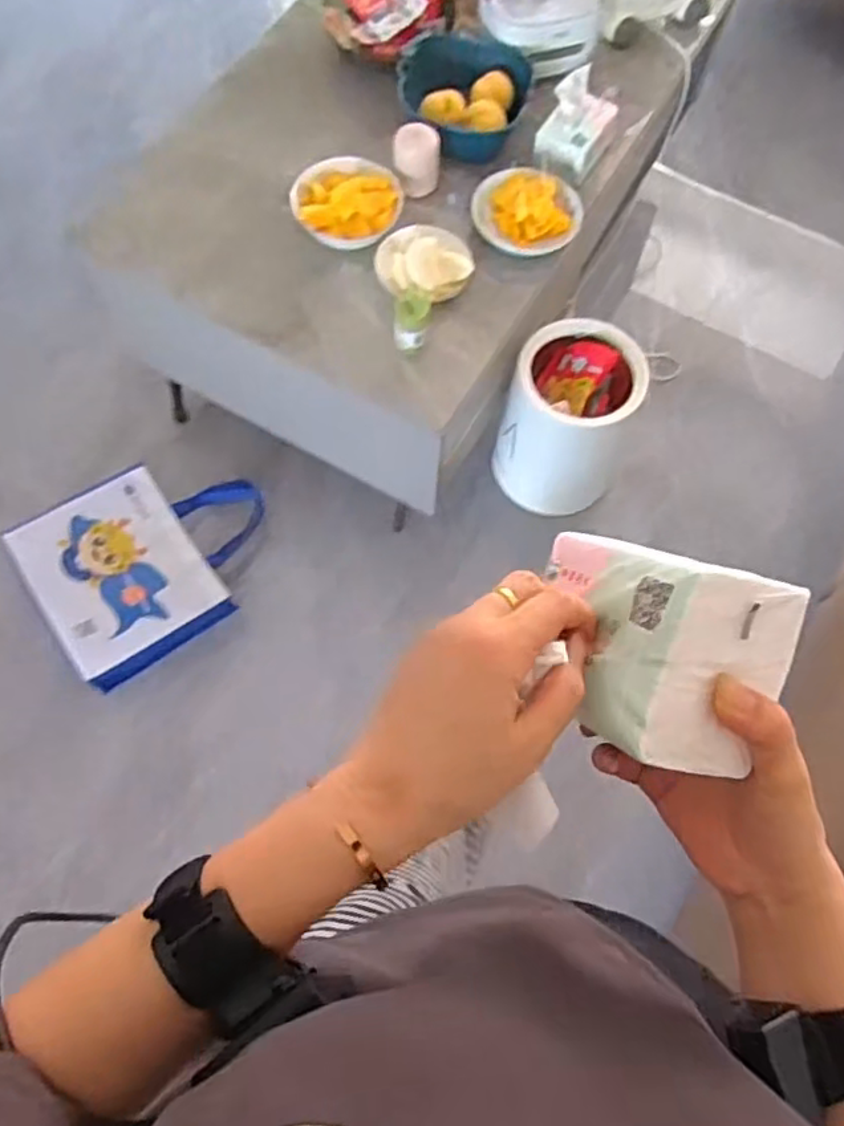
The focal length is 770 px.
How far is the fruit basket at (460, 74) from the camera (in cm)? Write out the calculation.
Edges: (397, 79), (533, 79)
Real size ≈ 23.3 cm
Size in the image = 533 - 397 = 136 px
Depth = focal length × real size / size in the image = 770 × 23.3 / 136 = 131.9 cm
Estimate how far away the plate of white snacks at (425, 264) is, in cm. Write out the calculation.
Edges: (374, 264), (474, 264)
Real size ≈ 16.0 cm
Size in the image = 474 - 374 = 100 px
Depth = focal length × real size / size in the image = 770 × 16.0 / 100 = 123.2 cm
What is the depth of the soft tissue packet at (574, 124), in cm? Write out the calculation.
Edges: (589, 64), (541, 168)
Real size ≈ 19.0 cm
Size in the image = √((589 - 541)² + (168 - 64)²) = 115 px
Depth = focal length × real size / size in the image = 770 × 19.0 / 115 = 127.2 cm
